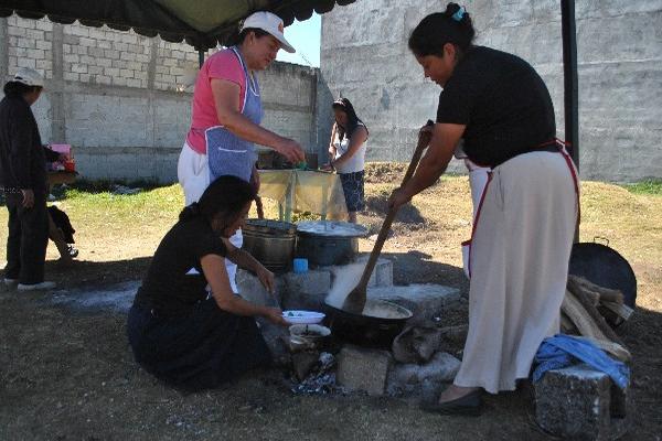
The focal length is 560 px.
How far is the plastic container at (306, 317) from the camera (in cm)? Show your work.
Edges: (282, 316), (325, 316)
True size ≈ 26.7 cm
Apparent size = 325 − 282 = 43 px
Distance from the camera = focal length × true size ÷ apparent size = 560 × 26.7 ÷ 43 = 347.7 cm
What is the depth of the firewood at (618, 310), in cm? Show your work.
Edges: (602, 302), (628, 319)
True size ≈ 23.0 cm
Apparent size = √((628 − 602)² + (319 − 302)²) = 31 px
Distance from the camera = focal length × true size ÷ apparent size = 560 × 23.0 ÷ 31 = 415.5 cm
